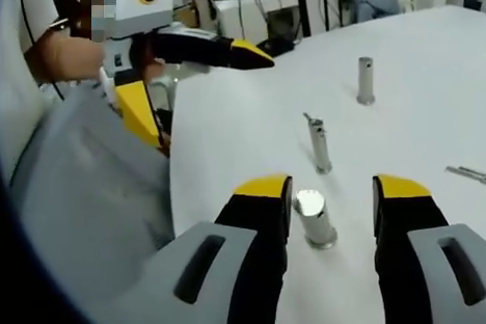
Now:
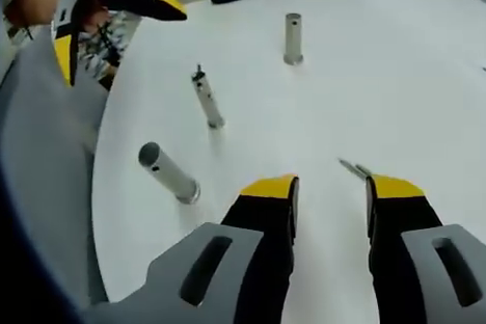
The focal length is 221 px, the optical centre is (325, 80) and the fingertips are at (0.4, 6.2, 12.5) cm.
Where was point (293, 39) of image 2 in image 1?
[366, 81]
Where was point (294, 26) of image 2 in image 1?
[368, 68]
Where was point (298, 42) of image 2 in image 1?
[370, 83]
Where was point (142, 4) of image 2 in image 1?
[213, 54]
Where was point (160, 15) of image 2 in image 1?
[239, 64]
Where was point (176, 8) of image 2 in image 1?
[260, 55]
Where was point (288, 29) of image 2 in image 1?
[361, 72]
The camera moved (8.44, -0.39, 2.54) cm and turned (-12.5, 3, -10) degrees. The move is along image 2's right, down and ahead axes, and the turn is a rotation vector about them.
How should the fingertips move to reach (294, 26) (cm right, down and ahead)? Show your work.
Match in image 1: (368, 68)
Lens distortion: small
Without the rotation = (368, 68) rotated by (12.5, -3, 10) degrees = (363, 26)
Parallax in x = 363 - 294 = 69 px
Pixels from centre = 363 - 325 = 38 px
Depth = (focal length × move right - pixels from centre × move ahead) / parallax = (221 × 8.44 - 38 × 2.54) / 69 = (1865.24 - 96.52) / 69 = 1768.72 / 69 = 25.6 cm
Right of the camera ≈ -3.7 cm
Down from the camera ≈ -6.4 cm
From the fingertips = (right, down, depth) - fingertips = (-3.7, -6.4, 25.6) - (0.4, 6.2, 12.5) = (-4.1, -12.6, 13.1) cm
Is that point where the fingertips would close? no
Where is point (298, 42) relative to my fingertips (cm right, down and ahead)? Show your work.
Match in image 1: (370, 83)
Lens distortion: small
Without the rotation = (370, 83) rotated by (12.5, -3, 10) degrees = (362, 42)
Parallax in x = 362 - 298 = 64 px
Pixels from centre = 362 - 325 = 37 px
Depth = (focal length × move right - pixels from centre × move ahead) / parallax = (221 × 8.44 - 37 × 2.54) / 64 = (1865.24 - 93.98) / 64 = 1771.26 / 64 = 27.7 cm
Right of the camera = (x - centre x) × depth / focal length = (298 - 325) × 27.7 / 221 = -3.4 cm
Down from the camera = (y - centre y) × depth / focal length = (42 - 80) × 27.7 / 221 = -4.8 cm
From the fingertips = (right, down, depth) - fingertips = (-3.4, -4.8, 27.7) - (0.4, 6.2, 12.5) = (-3.8, -11.0, 15.2) cm
Is that point where the fingertips would close? no
